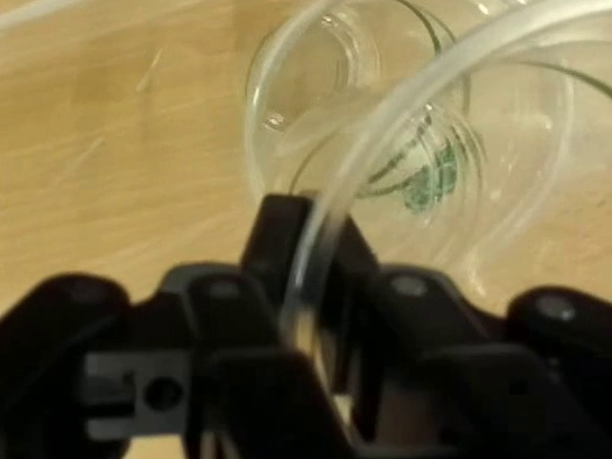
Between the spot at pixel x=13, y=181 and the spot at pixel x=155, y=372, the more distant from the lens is the spot at pixel x=13, y=181.
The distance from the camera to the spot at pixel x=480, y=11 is 34.4cm.
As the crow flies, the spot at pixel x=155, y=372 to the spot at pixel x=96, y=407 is 1.0cm.
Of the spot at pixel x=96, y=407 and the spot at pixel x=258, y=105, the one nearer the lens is the spot at pixel x=96, y=407.
